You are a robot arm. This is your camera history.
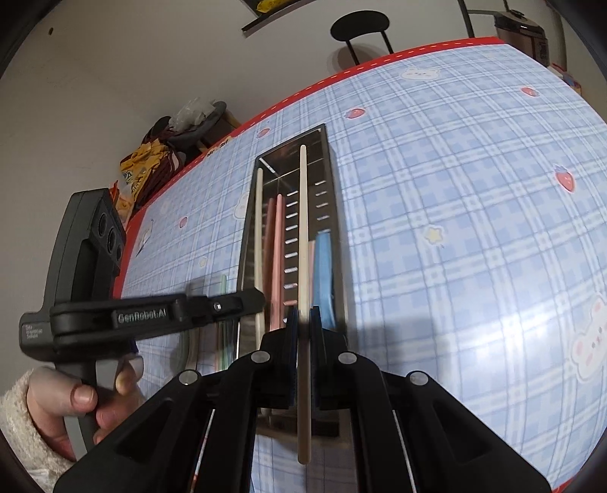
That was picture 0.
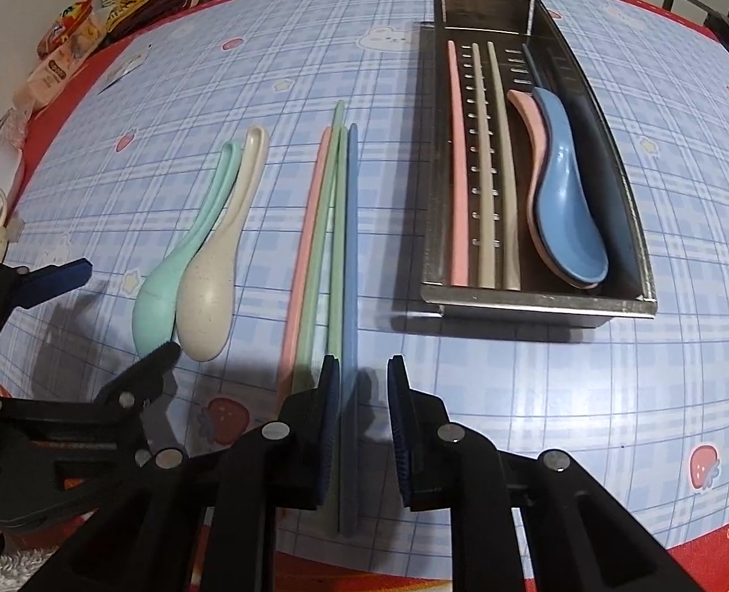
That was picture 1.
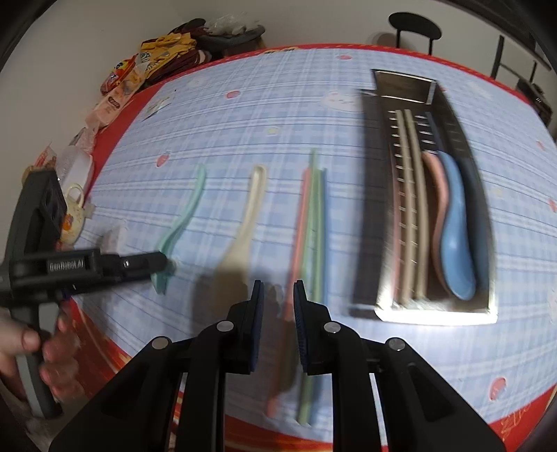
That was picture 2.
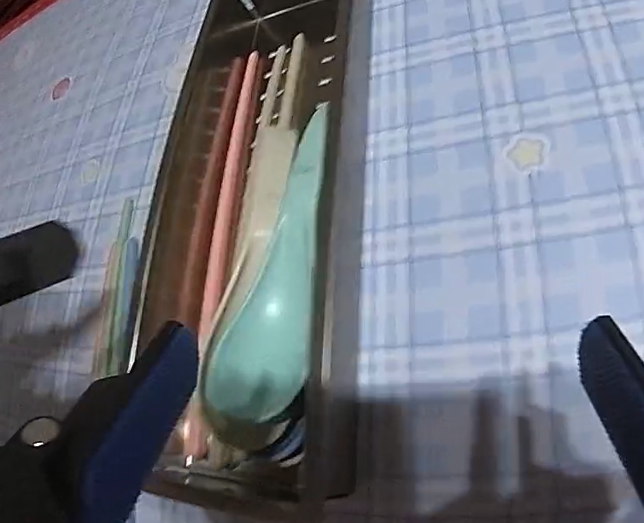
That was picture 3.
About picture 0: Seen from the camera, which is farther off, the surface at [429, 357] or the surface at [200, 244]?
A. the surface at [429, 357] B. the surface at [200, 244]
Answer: B. the surface at [200, 244]
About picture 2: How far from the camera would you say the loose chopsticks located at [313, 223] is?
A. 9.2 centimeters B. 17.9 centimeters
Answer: B. 17.9 centimeters
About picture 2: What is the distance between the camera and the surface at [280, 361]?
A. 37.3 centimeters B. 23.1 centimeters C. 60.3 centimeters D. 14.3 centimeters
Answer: D. 14.3 centimeters
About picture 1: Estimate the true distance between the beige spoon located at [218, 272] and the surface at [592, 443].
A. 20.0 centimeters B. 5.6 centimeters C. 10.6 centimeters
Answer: A. 20.0 centimeters
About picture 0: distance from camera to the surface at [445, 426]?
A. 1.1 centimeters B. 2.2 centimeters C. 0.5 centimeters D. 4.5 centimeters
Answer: D. 4.5 centimeters
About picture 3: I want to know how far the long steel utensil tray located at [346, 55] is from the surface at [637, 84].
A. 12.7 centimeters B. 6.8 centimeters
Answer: A. 12.7 centimeters
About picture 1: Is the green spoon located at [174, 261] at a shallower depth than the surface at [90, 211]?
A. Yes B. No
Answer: A. Yes
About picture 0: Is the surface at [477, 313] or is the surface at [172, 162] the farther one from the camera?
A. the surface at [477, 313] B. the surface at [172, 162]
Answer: B. the surface at [172, 162]
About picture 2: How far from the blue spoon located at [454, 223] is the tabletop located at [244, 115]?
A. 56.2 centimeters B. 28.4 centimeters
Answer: B. 28.4 centimeters
